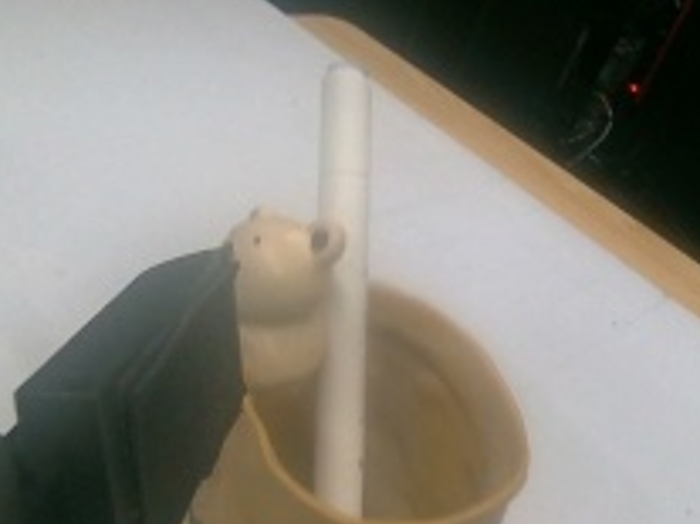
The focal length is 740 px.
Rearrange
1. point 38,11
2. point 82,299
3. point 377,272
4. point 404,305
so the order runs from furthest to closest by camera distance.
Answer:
point 38,11 > point 377,272 > point 82,299 > point 404,305

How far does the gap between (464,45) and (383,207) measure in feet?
3.971

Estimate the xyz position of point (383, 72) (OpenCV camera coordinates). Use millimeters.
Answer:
(28, -146, 572)

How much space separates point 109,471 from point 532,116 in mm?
1723

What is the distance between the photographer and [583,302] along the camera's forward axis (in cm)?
36.2

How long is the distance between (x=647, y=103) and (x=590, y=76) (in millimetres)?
178

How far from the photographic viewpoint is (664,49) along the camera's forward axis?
6.002ft

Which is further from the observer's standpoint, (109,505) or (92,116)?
(92,116)

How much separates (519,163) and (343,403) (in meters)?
0.382

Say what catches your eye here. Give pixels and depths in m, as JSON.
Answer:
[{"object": "stick", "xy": [343, 289], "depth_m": 0.170}]

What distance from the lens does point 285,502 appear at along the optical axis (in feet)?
0.471

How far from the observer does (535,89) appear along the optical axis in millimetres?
1645

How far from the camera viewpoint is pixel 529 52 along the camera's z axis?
61.82 inches

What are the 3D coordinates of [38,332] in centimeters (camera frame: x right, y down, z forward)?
(-10.4, 2.4, 26.1)

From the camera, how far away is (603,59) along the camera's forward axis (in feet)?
6.058

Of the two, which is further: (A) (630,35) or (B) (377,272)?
(A) (630,35)

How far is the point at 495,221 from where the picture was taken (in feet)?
1.334

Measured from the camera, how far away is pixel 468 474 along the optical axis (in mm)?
189
